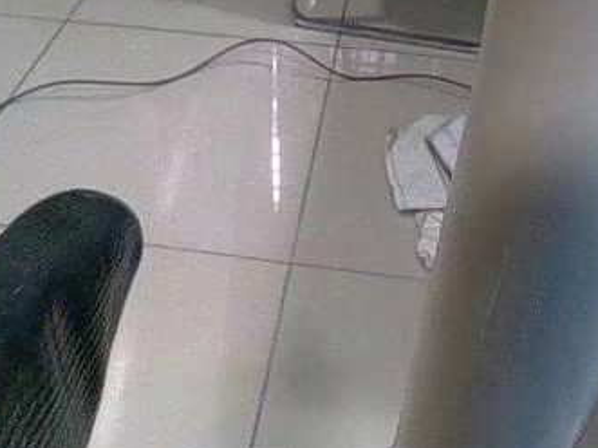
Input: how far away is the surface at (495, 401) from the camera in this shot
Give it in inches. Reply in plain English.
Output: Measured from the camera, the surface at (495, 401) is 3.4 inches away.
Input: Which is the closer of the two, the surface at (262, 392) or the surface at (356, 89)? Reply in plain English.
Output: The surface at (262, 392) and the surface at (356, 89) differ in depth, and the closer of them is the surface at (262, 392).
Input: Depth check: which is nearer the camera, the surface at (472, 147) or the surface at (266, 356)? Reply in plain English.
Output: The surface at (472, 147) and the surface at (266, 356) differ in depth, and the closer of them is the surface at (472, 147).
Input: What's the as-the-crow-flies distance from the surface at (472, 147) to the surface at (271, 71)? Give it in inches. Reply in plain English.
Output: In the real scene, the surface at (472, 147) and the surface at (271, 71) are separated by 48.4 inches, point to point.
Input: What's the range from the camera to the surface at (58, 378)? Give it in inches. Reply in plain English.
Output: The photo places the surface at (58, 378) at a depth of 2.8 inches.
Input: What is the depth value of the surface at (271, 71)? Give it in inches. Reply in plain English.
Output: The surface at (271, 71) lies at roughly 50.4 inches from the camera.
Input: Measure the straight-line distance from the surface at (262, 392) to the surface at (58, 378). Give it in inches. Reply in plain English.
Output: Straight-line distance, the surface at (262, 392) to the surface at (58, 378): 32.4 inches.
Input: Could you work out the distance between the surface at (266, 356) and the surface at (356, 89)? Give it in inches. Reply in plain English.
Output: Taking depth into account, the surface at (266, 356) and the surface at (356, 89) are 21.3 inches apart.
